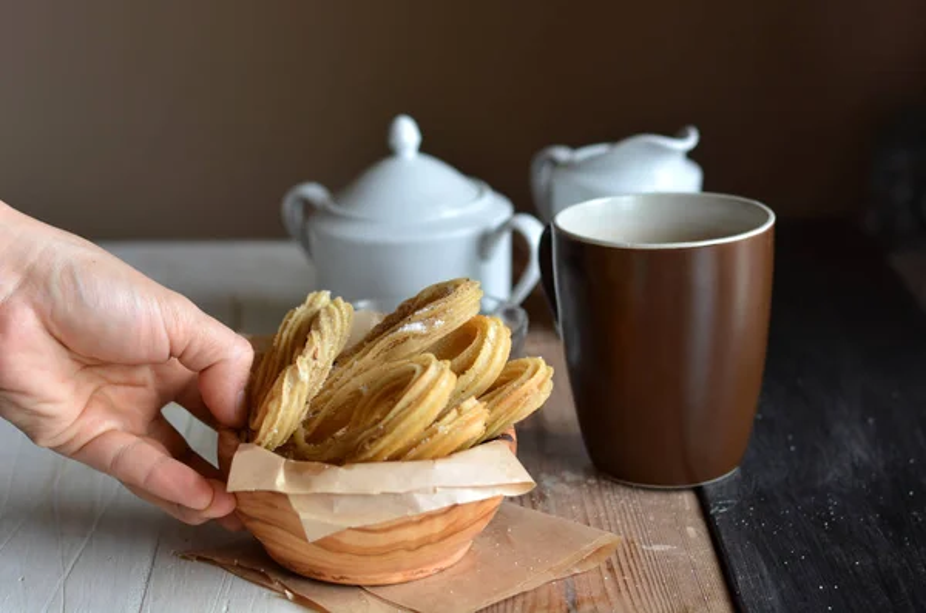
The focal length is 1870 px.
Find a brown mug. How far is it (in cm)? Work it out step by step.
Location: (664, 329)
Edge pixels: (655, 193), (670, 487)
Apparent span = √((670 - 655)² + (487 - 193)²) = 294 px
Actual span ≈ 12.7 cm
Depth = focal length · actual span / apparent span = 1870 · 12.7 / 294 = 80.8 cm
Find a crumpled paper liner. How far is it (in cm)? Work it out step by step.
Location: (378, 484)
Edge pixels: (230, 490), (533, 480)
Apparent span = √((533 - 230)² + (490 - 480)²) = 303 px
Actual span ≈ 11.3 cm
Depth = focal length · actual span / apparent span = 1870 · 11.3 / 303 = 69.7 cm
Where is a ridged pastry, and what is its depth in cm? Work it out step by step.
Location: (395, 343)
Edge pixels: (301, 428), (476, 281)
Apparent span = √((476 - 301)² + (428 - 281)²) = 229 px
Actual span ≈ 9.3 cm
Depth = focal length · actual span / apparent span = 1870 · 9.3 / 229 = 75.9 cm
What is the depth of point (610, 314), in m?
0.803
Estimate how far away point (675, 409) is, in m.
0.810
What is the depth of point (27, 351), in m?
0.740
